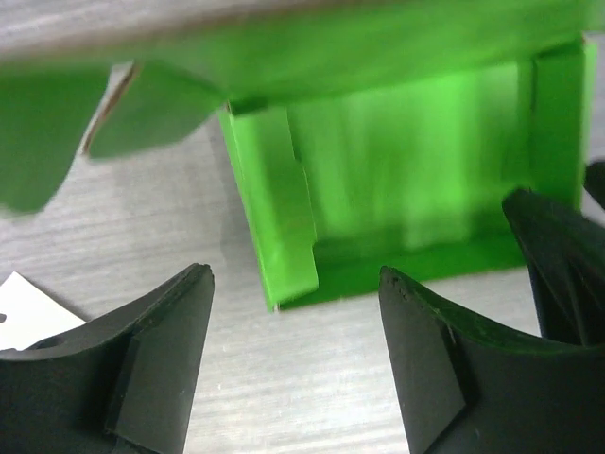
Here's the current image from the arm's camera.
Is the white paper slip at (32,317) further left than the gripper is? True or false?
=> true
